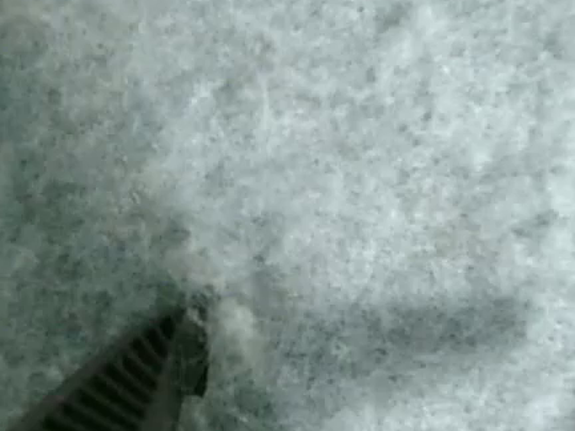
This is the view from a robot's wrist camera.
Point (336, 44) closer than 8 cm to the lens? Answer yes or no. -> No
Along the viewing direction, how far away is point (366, 261)? -> 13.6 cm
I want to know how far point (269, 238) is from the camera. -> 13.7 cm
What depth does the camera see point (478, 152) at? -> 14.0 cm
At what distance from the camera does point (214, 407) appear? -> 13.2 cm
I want to know how far point (503, 286) is from the camera. -> 13.5 cm
